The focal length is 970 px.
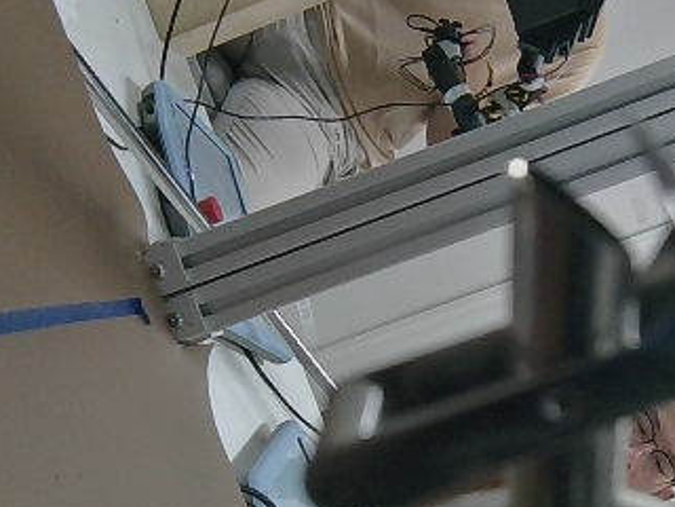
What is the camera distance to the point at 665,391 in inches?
5.58

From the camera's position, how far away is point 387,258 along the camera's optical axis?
61.7cm

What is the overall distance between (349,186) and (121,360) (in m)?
0.17

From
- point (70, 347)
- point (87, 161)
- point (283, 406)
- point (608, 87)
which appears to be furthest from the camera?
point (283, 406)

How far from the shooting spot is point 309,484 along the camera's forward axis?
157 millimetres

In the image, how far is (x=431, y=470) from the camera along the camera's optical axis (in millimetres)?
149

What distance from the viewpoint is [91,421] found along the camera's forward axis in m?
0.51

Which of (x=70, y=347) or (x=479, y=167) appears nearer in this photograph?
(x=70, y=347)

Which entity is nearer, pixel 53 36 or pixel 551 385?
pixel 551 385

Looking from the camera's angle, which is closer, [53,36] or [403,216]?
[403,216]

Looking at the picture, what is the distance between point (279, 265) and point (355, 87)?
3.649 feet

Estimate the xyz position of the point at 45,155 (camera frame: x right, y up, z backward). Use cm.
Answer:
(-16.2, 5.4, -57.8)

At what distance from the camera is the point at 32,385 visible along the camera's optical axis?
1.532 feet

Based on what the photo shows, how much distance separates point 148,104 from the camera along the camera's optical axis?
1107mm

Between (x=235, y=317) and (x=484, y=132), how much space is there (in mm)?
196

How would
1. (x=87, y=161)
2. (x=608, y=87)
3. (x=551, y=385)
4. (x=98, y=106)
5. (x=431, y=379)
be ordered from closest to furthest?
(x=551, y=385) < (x=431, y=379) < (x=608, y=87) < (x=87, y=161) < (x=98, y=106)

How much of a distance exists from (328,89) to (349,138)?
0.09 meters

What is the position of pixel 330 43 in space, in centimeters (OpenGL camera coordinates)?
(-0.9, 34.9, -168.8)

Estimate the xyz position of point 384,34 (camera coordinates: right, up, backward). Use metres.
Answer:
(0.083, 0.367, -1.693)

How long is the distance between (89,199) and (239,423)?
18.51 inches

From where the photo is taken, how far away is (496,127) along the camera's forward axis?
1.982ft

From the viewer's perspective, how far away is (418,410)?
0.16 metres
